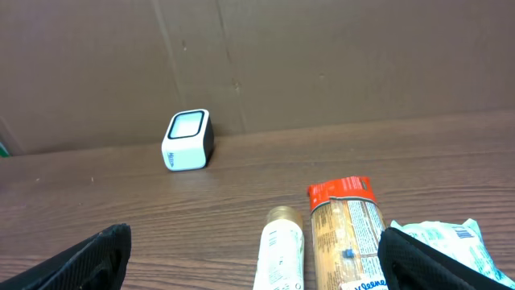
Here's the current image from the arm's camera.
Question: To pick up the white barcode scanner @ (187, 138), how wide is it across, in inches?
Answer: ~4.2 inches

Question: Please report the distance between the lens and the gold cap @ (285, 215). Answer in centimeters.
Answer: ~29.9 centimeters

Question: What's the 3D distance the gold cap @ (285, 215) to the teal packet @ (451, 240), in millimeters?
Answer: ~165 millimeters

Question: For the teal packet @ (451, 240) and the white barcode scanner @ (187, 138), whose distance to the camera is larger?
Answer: the white barcode scanner

